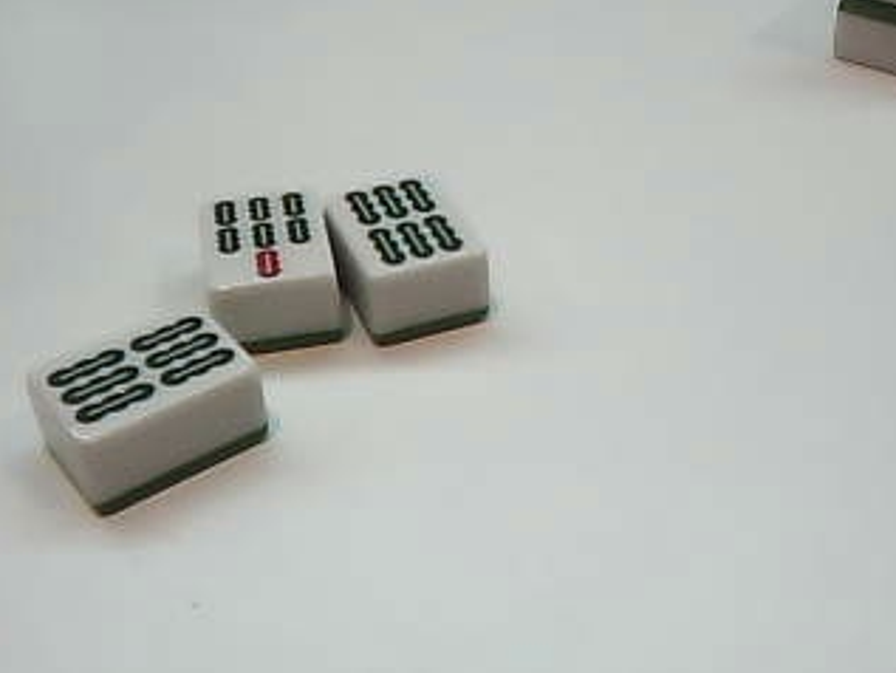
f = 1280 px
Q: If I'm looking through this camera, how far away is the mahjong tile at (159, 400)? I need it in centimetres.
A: 28.7 centimetres.
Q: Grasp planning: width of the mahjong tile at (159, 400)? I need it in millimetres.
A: 47 millimetres.
